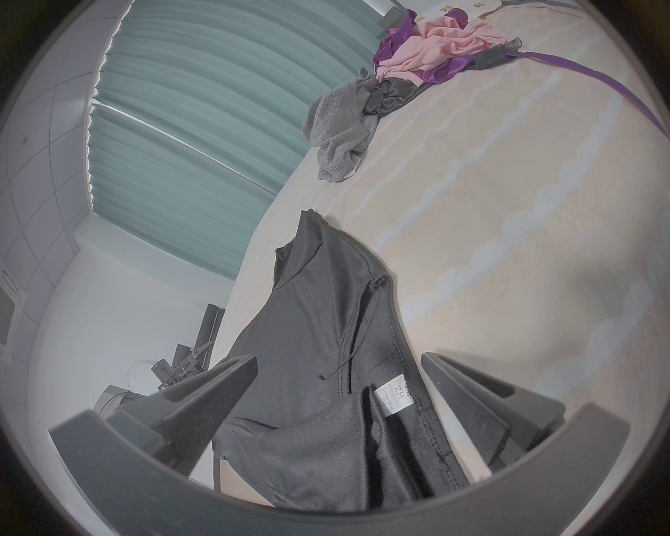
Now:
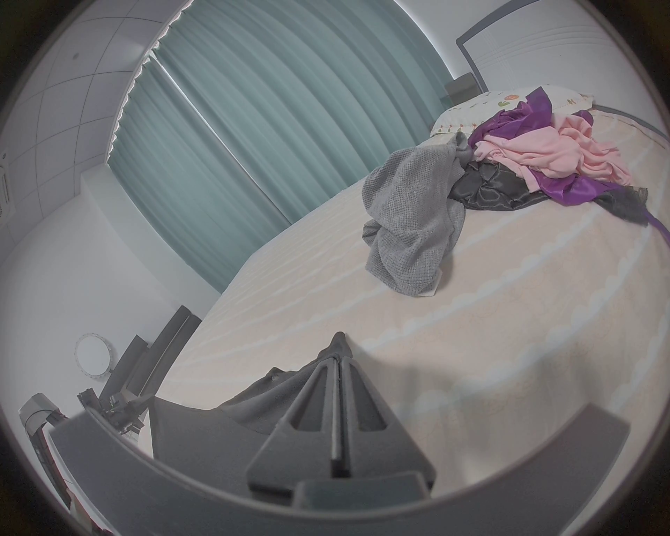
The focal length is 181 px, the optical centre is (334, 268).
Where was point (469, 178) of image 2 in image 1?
[375, 96]
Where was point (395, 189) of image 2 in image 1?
[315, 122]
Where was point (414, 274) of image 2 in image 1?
[334, 162]
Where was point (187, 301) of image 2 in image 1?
[211, 298]
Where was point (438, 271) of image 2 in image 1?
[356, 158]
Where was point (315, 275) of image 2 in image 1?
[297, 207]
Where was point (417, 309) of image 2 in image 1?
[347, 183]
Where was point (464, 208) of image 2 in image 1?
[377, 118]
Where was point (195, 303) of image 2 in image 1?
[219, 298]
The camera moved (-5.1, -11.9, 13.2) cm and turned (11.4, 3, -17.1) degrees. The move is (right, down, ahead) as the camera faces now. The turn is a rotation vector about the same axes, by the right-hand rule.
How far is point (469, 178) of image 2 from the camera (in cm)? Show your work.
Match in image 1: (375, 96)
Lens distortion: too large to triangulate
Depth ~ 22.7 cm
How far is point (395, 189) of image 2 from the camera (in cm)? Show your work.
Match in image 1: (315, 122)
Lens distortion: too large to triangulate
Depth ~ 20.1 cm
